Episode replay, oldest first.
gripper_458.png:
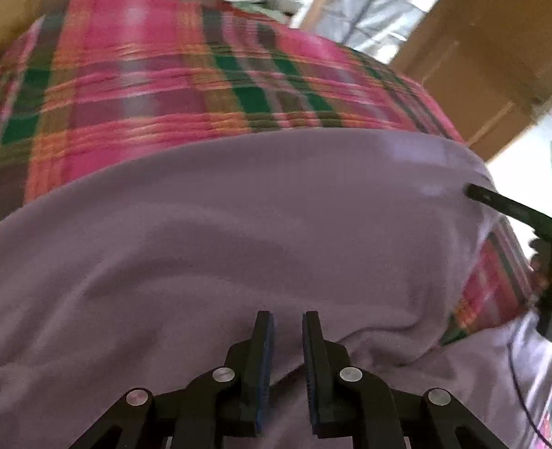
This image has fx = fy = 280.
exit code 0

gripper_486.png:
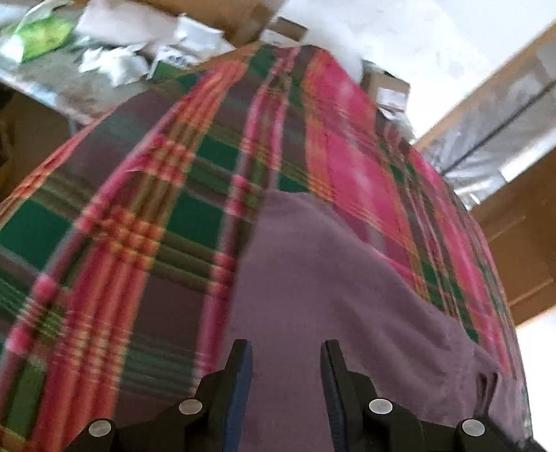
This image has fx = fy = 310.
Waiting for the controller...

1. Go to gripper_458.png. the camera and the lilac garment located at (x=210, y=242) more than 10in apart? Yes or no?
no
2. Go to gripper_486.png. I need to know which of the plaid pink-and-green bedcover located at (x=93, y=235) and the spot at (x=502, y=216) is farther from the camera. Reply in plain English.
That would be the spot at (x=502, y=216).
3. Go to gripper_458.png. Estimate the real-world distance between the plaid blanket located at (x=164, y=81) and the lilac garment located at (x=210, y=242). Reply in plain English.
Approximately 6.8in.
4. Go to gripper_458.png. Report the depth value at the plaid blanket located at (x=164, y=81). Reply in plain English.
About 8.8in from the camera.
